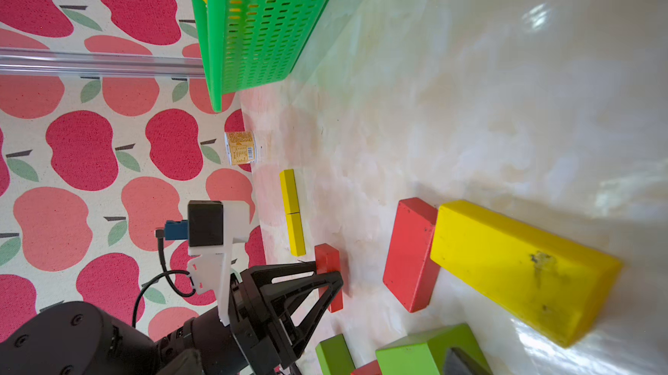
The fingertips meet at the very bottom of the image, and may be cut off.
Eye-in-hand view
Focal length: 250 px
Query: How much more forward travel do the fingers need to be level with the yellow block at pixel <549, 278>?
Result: 0.9 cm
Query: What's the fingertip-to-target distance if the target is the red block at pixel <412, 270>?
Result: 8.2 cm
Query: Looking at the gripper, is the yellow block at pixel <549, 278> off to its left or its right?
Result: right
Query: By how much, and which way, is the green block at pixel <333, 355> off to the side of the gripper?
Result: right: 1.5 cm
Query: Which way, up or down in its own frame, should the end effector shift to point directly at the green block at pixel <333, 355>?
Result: down
